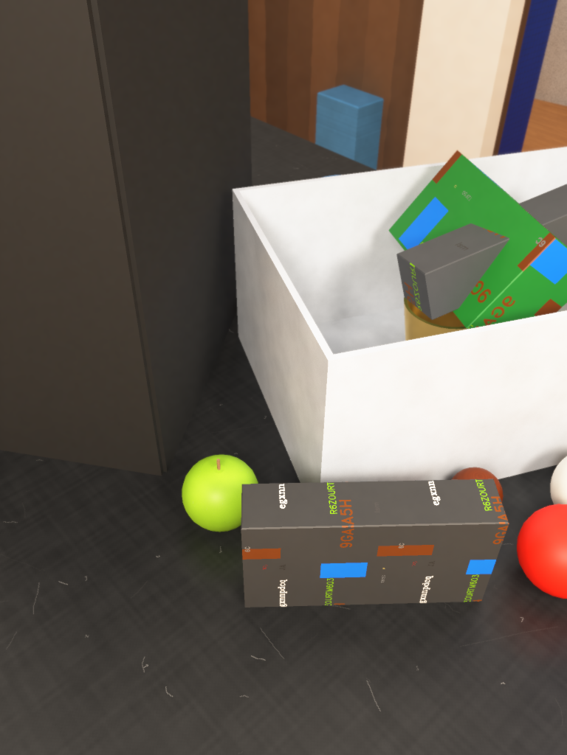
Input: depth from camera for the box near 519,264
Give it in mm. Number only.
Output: 542
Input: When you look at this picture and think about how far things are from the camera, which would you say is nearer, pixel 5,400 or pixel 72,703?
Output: pixel 72,703
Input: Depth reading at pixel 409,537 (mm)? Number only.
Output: 455
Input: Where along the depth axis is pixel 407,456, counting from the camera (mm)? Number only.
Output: 541
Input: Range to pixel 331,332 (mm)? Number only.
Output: 752
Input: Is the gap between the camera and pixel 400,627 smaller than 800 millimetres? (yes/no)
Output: yes
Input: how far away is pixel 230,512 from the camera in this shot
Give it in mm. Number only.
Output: 524
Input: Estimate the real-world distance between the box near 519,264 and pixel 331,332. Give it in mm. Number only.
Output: 251
